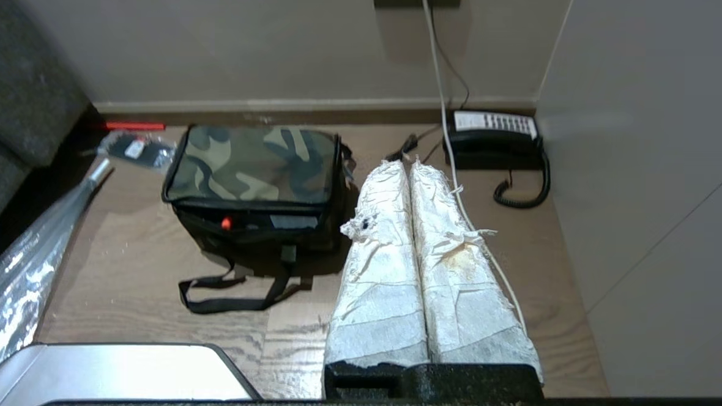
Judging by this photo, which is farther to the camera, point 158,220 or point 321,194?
point 158,220

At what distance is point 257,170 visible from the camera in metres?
0.75

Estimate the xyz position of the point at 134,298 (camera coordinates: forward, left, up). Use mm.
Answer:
(809, 456, -194)

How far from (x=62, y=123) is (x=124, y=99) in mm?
162

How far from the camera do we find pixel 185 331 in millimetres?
761

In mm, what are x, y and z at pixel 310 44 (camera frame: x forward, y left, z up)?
(882, 112, 354)

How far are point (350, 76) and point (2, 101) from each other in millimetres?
708

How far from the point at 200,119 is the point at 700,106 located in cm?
104.7

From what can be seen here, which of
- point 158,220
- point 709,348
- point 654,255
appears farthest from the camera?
point 158,220

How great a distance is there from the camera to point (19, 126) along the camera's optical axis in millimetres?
830

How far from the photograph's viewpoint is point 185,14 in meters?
0.84

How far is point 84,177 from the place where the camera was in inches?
39.84

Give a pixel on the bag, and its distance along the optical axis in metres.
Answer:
(256,164), 0.757 metres

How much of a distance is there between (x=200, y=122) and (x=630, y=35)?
0.98 m

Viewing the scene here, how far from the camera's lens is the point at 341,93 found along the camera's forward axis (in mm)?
990

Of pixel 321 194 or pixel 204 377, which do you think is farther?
pixel 321 194

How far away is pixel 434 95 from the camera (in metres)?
0.98

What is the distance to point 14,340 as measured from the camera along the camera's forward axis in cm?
74.2
